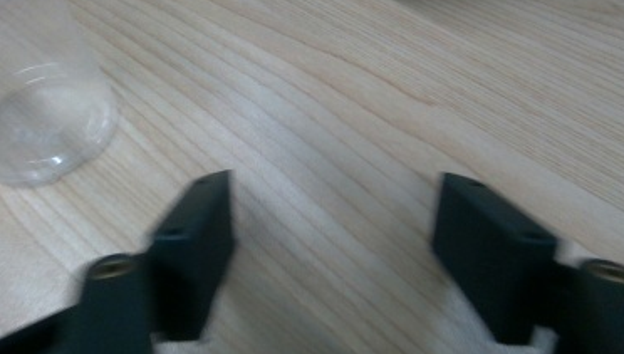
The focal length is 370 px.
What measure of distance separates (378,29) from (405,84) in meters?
0.030

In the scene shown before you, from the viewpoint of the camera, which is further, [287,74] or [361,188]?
[287,74]

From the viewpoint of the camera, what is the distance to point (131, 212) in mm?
111

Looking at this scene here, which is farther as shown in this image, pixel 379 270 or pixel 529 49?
pixel 529 49

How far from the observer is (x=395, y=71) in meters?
0.141

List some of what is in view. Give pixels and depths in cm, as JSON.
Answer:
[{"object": "cup", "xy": [37, 133], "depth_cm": 12.3}]

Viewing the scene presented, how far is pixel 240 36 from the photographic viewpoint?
0.148 m

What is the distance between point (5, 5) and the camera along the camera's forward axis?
0.154 m

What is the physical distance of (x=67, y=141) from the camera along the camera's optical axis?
0.122 metres

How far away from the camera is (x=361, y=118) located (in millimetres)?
130

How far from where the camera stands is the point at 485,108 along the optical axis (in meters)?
0.133

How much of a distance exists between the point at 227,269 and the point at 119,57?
0.099m

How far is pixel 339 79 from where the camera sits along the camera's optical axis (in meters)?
0.138

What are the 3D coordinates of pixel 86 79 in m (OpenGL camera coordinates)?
(-0.086, 0.037, -0.135)

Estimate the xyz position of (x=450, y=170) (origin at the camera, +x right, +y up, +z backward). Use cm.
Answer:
(4.5, 0.2, -12.1)

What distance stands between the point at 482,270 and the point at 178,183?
0.293 feet

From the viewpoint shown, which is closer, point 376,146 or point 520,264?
point 520,264

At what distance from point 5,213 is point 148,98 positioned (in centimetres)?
5.8
